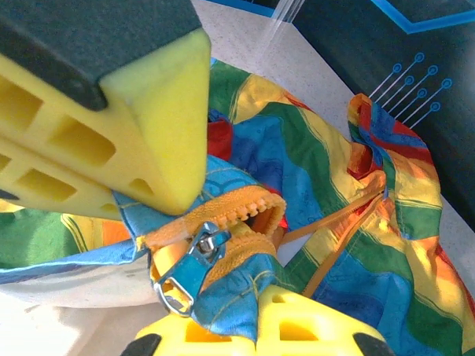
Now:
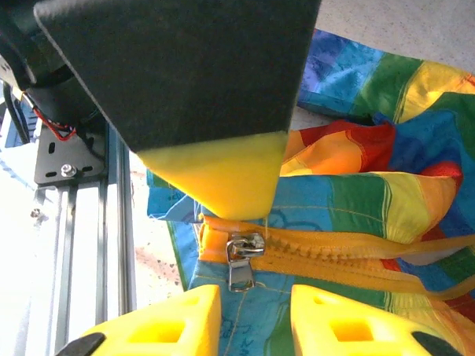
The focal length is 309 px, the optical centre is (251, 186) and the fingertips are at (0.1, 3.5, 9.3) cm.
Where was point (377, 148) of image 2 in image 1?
[219, 146]
